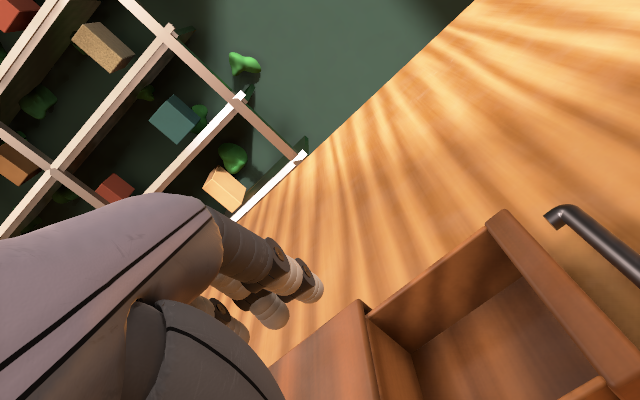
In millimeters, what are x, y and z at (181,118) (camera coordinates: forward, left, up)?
(2634, 838, 493)

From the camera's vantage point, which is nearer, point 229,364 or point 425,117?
point 229,364

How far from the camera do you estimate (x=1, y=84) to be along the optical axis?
95.65 inches

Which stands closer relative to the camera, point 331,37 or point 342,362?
point 342,362

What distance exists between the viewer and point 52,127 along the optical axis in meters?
2.975

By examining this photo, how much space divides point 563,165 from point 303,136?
2742 mm

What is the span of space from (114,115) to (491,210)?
268.3 cm

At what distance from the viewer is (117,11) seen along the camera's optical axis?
2.679m

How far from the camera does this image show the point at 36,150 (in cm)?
260.8

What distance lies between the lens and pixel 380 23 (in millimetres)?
2756

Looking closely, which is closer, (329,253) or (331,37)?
(329,253)

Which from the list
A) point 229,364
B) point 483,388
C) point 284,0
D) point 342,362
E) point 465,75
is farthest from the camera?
point 284,0

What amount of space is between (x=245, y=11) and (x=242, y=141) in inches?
33.19

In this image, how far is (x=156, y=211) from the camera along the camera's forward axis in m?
0.099

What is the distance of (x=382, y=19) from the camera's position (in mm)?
2746

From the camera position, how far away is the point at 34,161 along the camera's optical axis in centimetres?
260.7

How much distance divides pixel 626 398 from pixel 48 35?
2900mm

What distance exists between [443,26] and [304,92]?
98.2 cm

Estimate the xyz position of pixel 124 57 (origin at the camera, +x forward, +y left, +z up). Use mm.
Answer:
(2493, 1120, 816)

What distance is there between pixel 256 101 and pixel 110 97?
90.0 centimetres

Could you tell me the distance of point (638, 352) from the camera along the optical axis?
171 mm

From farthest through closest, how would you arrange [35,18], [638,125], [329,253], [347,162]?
[35,18] > [347,162] > [329,253] > [638,125]

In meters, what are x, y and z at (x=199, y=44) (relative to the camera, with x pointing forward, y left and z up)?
(2.776, 0.768, 0.992)
